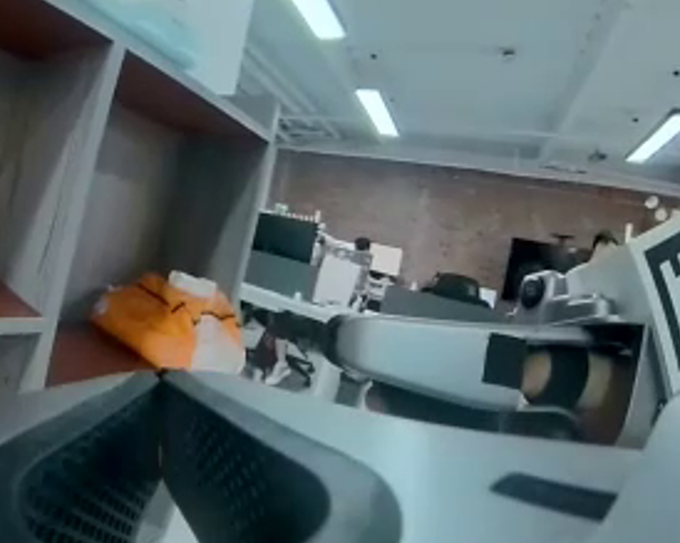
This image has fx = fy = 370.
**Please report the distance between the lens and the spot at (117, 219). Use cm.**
That's 38.2 cm.

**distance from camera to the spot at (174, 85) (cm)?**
The camera is 26.7 cm from the spot at (174, 85).

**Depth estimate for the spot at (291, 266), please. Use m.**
Around 2.732 m.

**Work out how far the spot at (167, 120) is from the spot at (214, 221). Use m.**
0.143 m

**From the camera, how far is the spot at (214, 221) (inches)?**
17.8 in from the camera.

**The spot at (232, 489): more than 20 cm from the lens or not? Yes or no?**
no

